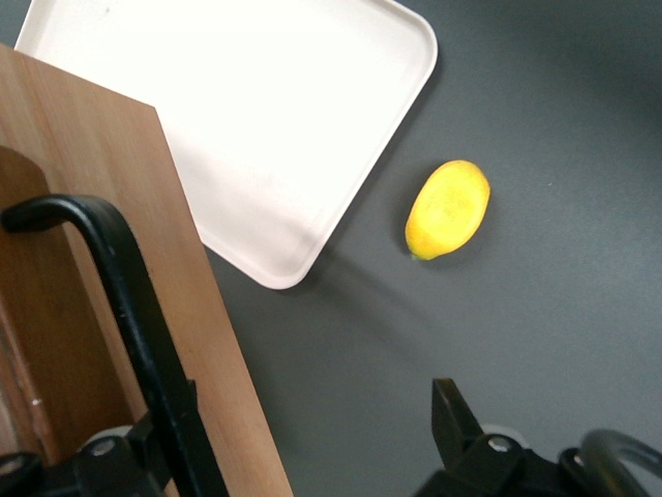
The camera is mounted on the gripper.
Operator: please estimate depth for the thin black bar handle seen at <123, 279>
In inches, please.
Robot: 4.2 in.
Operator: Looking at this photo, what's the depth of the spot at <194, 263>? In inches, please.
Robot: 8.1 in.
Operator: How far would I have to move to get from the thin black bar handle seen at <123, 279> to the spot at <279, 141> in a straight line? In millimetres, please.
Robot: 284 mm.
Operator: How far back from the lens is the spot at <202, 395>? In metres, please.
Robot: 0.175 m.
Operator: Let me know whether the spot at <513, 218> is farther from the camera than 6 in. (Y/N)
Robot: Y.
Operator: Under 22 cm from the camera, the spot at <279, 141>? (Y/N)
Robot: N.
